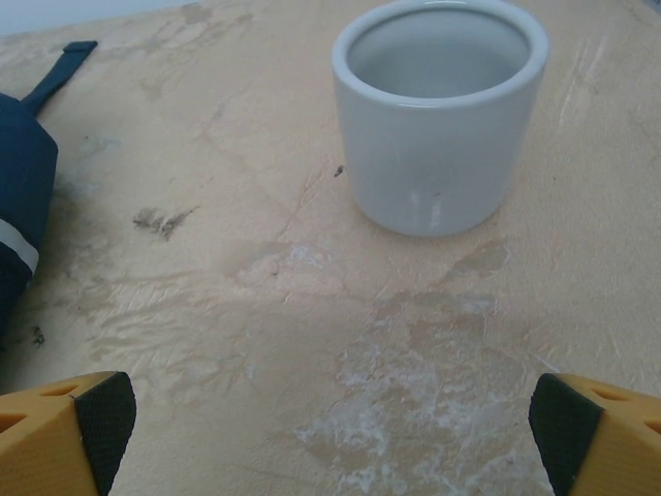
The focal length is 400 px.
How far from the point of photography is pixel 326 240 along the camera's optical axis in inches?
7.47

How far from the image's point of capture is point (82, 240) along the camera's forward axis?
0.684 feet

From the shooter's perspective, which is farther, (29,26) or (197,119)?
(29,26)

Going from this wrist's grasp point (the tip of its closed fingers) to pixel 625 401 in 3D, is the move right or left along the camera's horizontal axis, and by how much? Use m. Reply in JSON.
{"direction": "right", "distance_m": 0.055}

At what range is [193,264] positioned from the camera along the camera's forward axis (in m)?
0.191

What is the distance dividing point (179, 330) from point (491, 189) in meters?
0.143

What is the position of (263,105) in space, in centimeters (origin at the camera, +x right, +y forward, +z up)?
(-4.4, 26.0, 9.1)

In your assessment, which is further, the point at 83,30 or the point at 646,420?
the point at 83,30

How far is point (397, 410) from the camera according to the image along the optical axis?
0.141 m

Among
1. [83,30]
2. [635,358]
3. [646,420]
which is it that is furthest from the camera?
[83,30]

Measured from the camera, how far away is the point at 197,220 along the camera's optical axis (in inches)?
8.14

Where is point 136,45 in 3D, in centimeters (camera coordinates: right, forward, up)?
(-16.3, 33.4, 16.8)

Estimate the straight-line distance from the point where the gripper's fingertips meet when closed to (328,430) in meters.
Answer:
0.054

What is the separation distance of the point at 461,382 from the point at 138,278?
148mm

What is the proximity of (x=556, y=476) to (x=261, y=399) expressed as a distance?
0.321ft

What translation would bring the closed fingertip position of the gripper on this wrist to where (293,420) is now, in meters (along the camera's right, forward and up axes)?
(-0.015, 0.050, -0.026)

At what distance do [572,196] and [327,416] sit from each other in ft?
0.486

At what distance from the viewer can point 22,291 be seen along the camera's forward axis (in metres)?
0.175

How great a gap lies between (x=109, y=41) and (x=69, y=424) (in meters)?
0.370

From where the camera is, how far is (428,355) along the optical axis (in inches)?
5.96

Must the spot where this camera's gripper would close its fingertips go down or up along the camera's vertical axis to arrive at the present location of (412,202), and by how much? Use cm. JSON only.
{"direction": "up", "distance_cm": 5.4}

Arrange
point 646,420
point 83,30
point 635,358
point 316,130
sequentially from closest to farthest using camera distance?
point 646,420
point 635,358
point 316,130
point 83,30

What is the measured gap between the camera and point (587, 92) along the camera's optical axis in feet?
0.757

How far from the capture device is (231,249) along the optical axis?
0.193 meters

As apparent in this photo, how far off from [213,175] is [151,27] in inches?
8.57

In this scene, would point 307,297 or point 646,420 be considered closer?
point 646,420

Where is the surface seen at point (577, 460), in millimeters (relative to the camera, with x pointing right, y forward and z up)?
(48, 78, -42)
